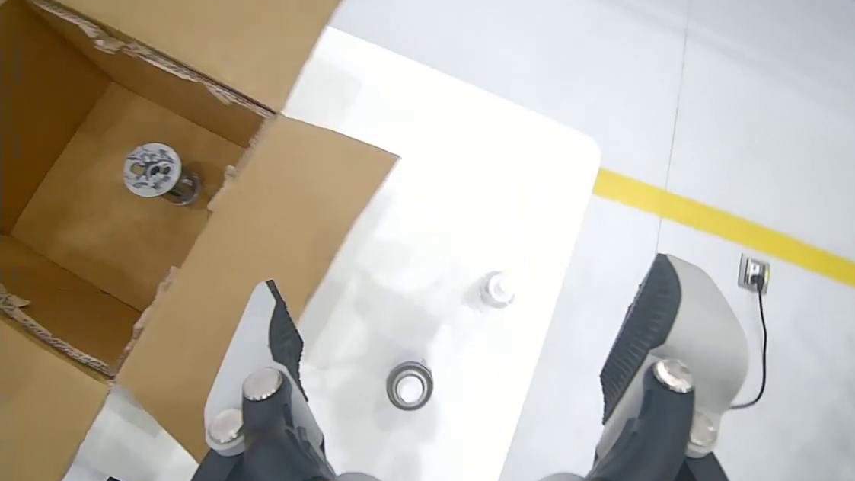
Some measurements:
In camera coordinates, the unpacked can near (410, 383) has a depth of 42.2 centimeters.
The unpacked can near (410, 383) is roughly 5.1 centimeters across.
